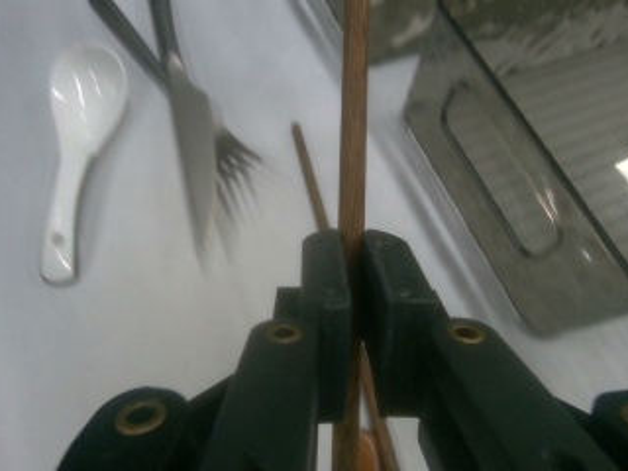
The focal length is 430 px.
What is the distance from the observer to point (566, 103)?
262mm

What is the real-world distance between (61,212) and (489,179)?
206mm

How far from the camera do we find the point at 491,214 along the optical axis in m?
0.20

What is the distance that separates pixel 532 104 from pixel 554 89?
2.1cm

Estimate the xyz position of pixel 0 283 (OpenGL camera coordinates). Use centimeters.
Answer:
(-15.3, -2.3, -20.5)

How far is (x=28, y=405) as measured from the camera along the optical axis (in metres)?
0.18

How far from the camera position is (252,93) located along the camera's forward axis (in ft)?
0.84

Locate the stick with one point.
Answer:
(352, 118)

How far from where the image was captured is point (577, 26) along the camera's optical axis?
0.823ft

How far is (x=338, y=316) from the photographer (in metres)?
0.07

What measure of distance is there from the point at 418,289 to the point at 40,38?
300 millimetres

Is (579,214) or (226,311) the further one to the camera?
(226,311)

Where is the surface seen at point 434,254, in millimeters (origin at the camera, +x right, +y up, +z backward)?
(63, -10, -221)

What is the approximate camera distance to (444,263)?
0.719 feet

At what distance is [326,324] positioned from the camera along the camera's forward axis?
72mm

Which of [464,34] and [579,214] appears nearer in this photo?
[579,214]

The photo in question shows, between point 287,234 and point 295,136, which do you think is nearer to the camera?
point 287,234

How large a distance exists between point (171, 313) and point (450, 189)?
0.16 metres
